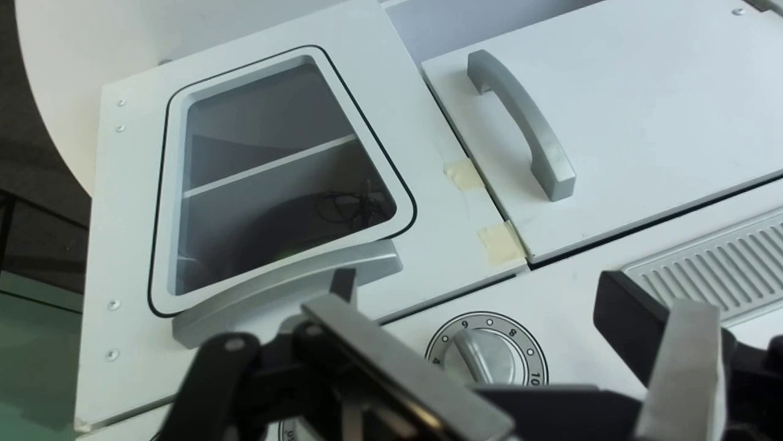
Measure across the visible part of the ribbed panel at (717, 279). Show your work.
Actual size: about 4.1 cm
Endpoints: (702, 238), (732, 317)
Apparent size = sqrt((732 - 702)^2 + (317 - 238)^2) = 85 px
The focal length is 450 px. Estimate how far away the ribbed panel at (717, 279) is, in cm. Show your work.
Depth = focal length * actual size / apparent size = 450 * 4.1 / 85 = 21.7 cm
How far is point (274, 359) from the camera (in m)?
0.107
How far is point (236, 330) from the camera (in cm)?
24.0
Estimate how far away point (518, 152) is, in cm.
27.1
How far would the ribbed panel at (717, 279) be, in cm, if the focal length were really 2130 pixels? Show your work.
Depth = focal length * actual size / apparent size = 2130 * 4.1 / 85 = 102.7 cm
